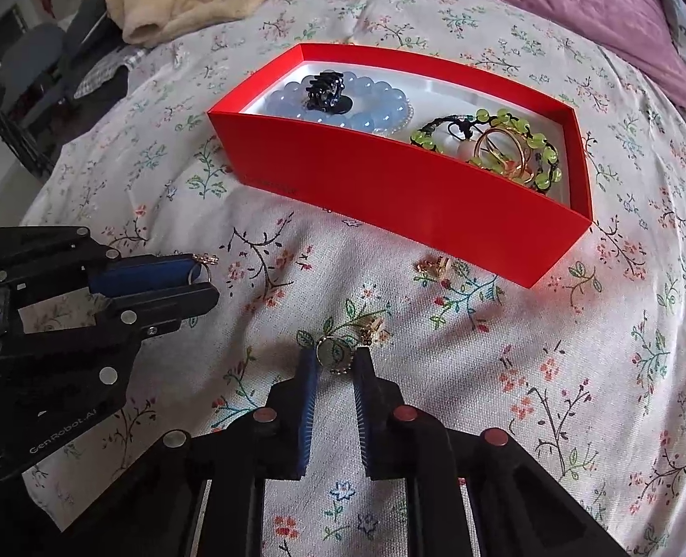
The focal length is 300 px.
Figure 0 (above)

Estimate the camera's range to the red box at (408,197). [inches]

That's 4.7 inches.

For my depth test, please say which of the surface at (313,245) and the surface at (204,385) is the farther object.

That would be the surface at (313,245).

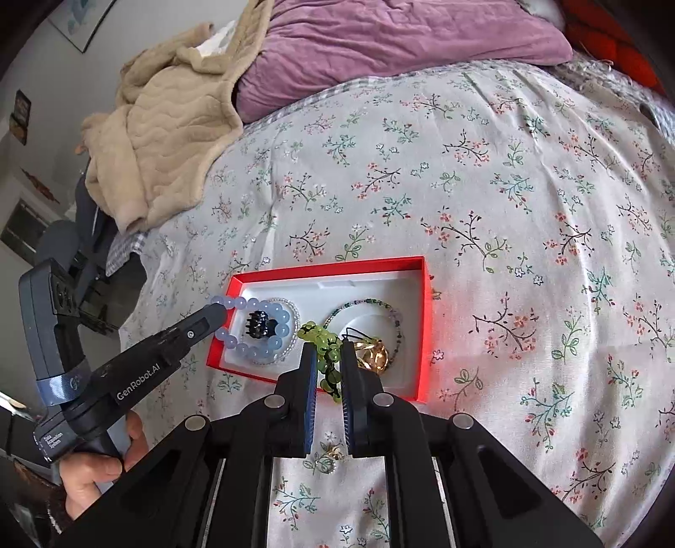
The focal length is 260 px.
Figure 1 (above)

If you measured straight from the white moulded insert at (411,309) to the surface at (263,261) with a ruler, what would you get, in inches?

Roughly 7.8 inches.

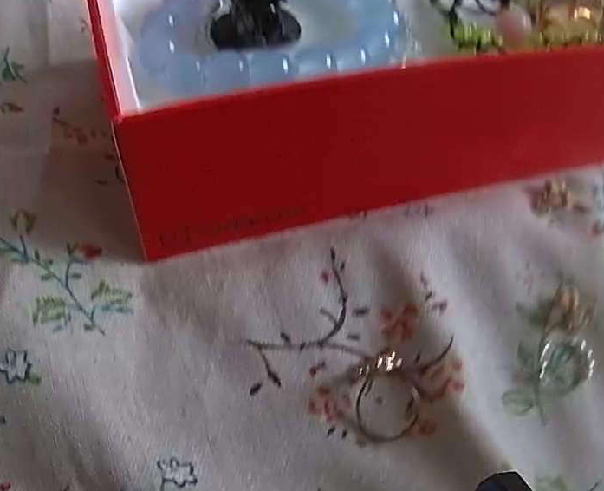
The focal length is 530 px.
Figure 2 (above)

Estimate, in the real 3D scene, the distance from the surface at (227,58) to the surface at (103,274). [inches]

Roughly 2.7 inches in a straight line.

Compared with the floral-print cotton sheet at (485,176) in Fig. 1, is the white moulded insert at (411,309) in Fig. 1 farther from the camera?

No.

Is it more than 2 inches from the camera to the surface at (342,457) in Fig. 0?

Yes.

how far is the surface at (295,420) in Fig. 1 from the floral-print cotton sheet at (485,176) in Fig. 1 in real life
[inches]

10.6 inches

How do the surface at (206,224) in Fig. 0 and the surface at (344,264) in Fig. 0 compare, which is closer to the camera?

The surface at (344,264) in Fig. 0 is nearer the lens.

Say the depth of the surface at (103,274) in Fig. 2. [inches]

Looks like 6.6 inches.

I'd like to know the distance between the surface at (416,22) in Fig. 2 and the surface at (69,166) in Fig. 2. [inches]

About 4.5 inches apart.

